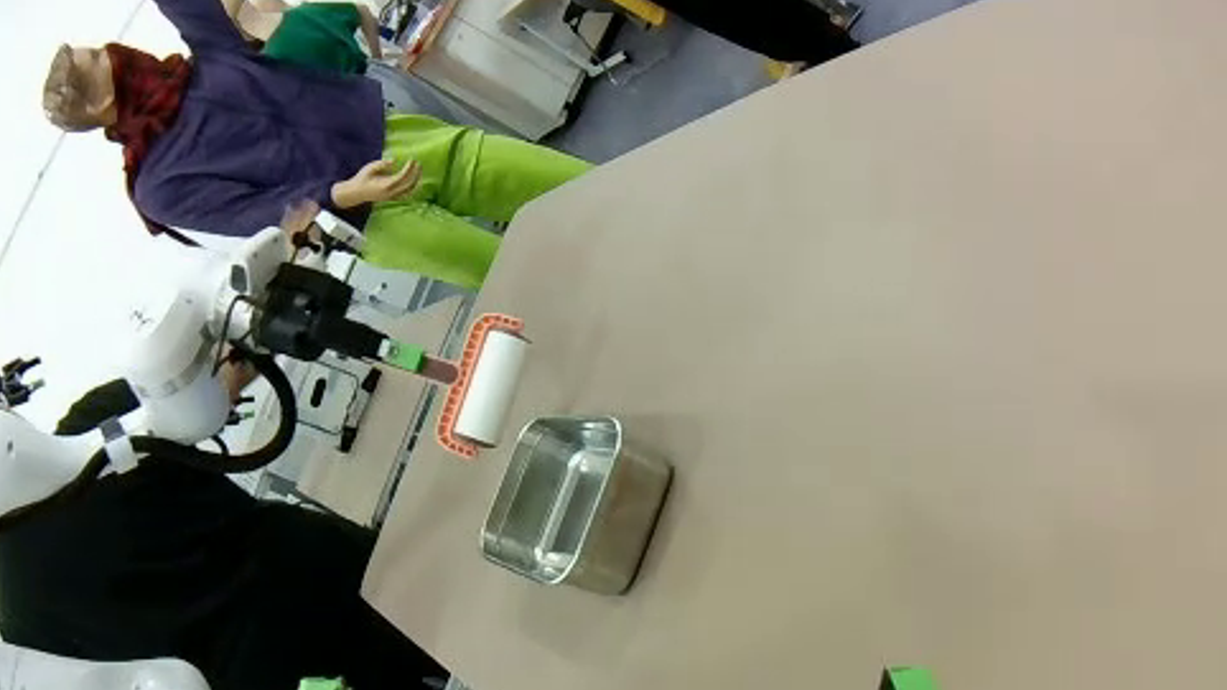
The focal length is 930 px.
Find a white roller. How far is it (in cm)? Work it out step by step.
Pixel: (492, 383)
Endpoints: (473, 442), (509, 333)
Span in pixels = sqrt((509 - 473)^2 + (442 - 333)^2) = 115 px
Physical span: about 10.3 cm
Depth = focal length * physical span / span in pixels = 930 * 10.3 / 115 = 83.3 cm
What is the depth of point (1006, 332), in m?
0.457
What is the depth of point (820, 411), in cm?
56.4
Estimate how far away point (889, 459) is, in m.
0.499
